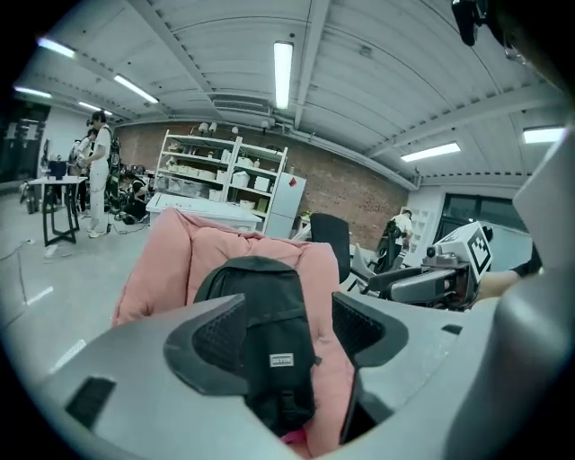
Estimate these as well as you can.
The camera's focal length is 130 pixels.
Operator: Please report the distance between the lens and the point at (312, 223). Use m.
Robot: About 0.68m.
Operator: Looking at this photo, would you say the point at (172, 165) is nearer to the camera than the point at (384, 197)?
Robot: Yep.
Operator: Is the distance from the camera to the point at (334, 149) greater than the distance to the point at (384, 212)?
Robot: Nope.
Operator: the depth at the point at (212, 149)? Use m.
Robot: About 2.82m.
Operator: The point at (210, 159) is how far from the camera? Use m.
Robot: About 2.53m.
